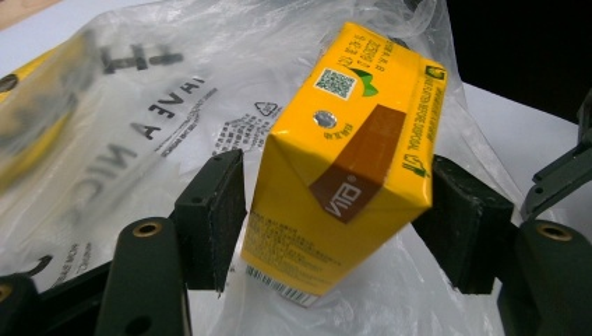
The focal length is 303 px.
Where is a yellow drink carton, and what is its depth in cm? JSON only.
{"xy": [345, 162], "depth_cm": 6.9}
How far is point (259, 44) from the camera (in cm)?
20.6
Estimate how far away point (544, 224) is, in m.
0.067
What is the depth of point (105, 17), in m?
0.162
